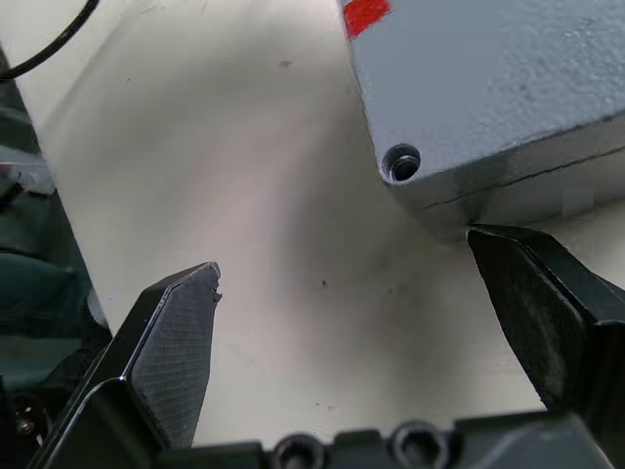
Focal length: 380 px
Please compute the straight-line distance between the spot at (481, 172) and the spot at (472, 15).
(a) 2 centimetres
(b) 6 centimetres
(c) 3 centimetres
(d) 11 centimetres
c

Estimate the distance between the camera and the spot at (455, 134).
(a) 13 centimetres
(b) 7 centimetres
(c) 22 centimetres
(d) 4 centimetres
b

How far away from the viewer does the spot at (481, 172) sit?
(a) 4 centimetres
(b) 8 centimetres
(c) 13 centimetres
b

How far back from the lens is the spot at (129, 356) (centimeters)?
6 centimetres

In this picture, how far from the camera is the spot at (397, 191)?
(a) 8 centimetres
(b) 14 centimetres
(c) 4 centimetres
a

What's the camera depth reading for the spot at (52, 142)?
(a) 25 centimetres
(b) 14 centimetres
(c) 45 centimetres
a

